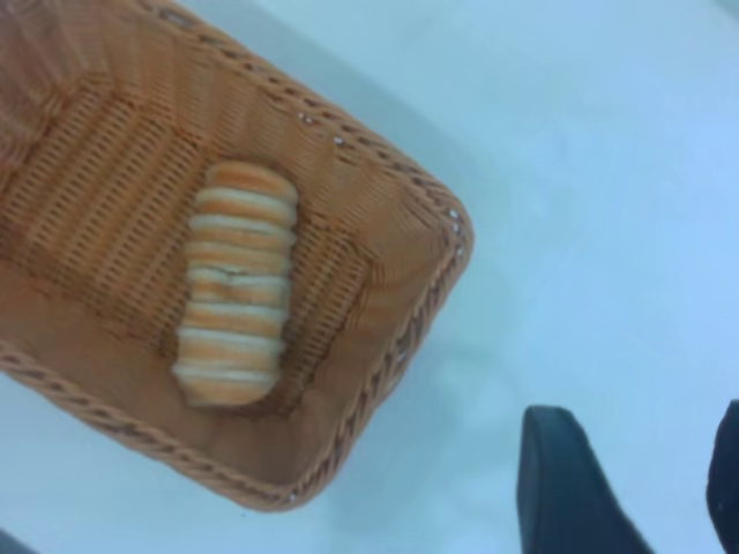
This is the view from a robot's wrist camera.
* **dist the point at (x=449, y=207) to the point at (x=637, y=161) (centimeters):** 19.2
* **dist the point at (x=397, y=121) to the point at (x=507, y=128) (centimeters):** 7.7
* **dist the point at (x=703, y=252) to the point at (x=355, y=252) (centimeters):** 24.8
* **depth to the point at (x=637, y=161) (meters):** 0.498
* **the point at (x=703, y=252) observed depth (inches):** 19.6
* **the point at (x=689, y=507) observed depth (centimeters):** 47.7
